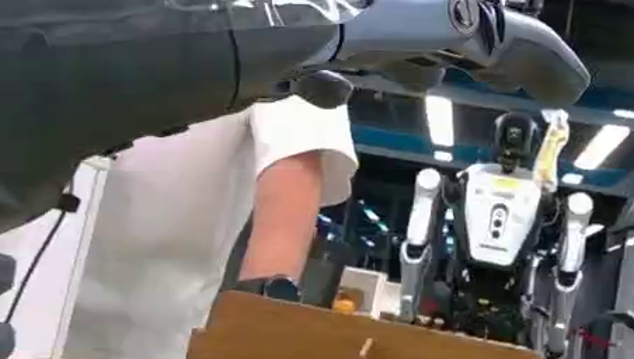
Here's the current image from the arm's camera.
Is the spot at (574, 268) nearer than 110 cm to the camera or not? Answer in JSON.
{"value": false}
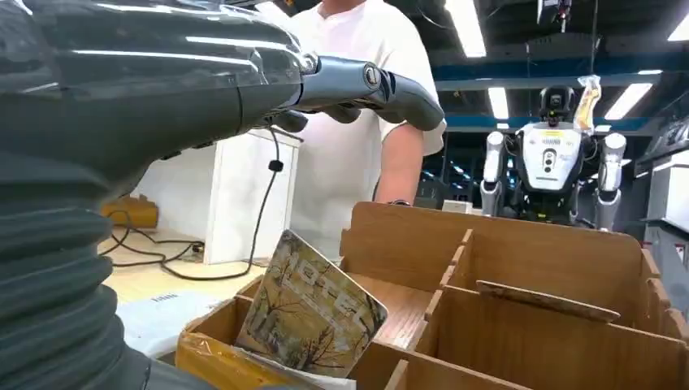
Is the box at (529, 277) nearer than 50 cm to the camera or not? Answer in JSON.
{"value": true}
